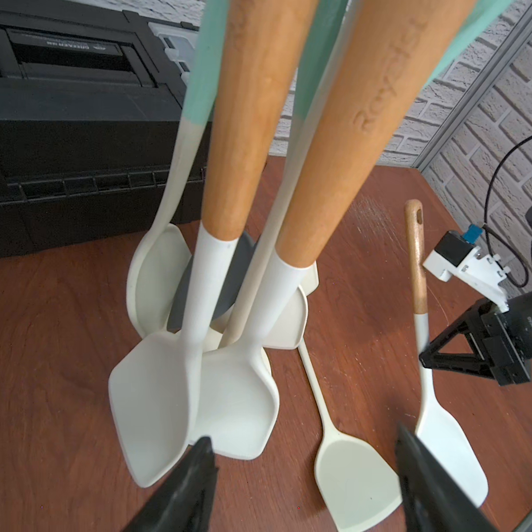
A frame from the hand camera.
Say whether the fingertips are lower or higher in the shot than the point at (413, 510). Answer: Higher.
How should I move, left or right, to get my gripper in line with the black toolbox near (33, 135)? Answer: Left.
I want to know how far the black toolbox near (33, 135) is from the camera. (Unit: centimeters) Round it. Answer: Roughly 26 centimeters.
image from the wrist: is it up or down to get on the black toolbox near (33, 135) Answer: Up.
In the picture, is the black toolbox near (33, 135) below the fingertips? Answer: No.
